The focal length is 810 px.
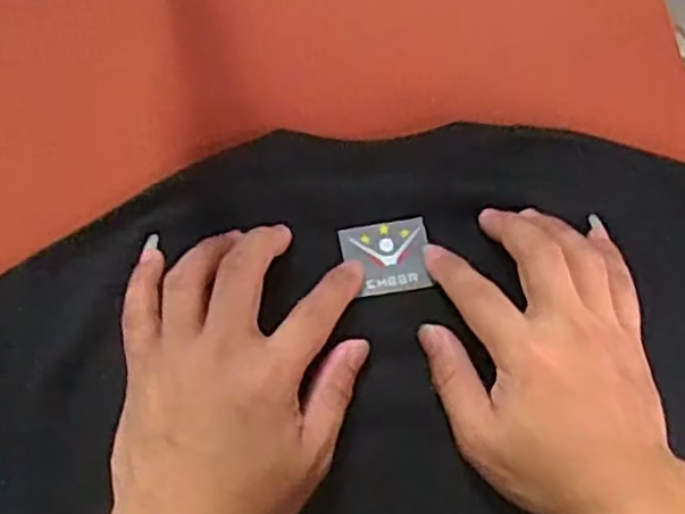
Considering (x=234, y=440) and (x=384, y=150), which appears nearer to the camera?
(x=234, y=440)

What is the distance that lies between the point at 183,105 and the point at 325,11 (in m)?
0.097

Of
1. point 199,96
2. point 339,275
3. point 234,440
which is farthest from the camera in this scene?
point 199,96

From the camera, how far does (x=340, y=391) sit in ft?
1.267

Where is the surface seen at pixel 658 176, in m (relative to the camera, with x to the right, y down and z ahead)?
(0.173, -0.044, 0.435)

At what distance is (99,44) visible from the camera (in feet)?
1.498

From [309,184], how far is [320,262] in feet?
0.136

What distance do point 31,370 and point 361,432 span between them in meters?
0.162

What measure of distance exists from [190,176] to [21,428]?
0.476 ft

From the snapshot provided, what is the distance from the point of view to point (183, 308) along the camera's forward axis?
37.8 cm

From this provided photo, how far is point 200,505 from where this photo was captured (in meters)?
0.341

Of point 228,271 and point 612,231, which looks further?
point 612,231

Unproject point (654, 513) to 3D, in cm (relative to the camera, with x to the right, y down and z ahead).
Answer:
(13.1, 10.8, 33.3)

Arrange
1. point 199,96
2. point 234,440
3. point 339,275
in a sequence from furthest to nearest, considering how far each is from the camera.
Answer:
point 199,96
point 339,275
point 234,440

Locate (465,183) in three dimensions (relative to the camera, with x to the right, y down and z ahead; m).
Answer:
(0.066, -0.039, 0.433)

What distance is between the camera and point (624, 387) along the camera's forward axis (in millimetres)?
367

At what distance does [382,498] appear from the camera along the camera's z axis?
0.393 metres

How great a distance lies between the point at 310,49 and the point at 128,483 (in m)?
0.252

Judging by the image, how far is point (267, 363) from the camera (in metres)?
0.363

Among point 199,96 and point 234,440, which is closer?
point 234,440

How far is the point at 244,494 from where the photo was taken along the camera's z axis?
0.348 meters

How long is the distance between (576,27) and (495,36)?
0.154ft

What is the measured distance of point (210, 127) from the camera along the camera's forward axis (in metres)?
0.449
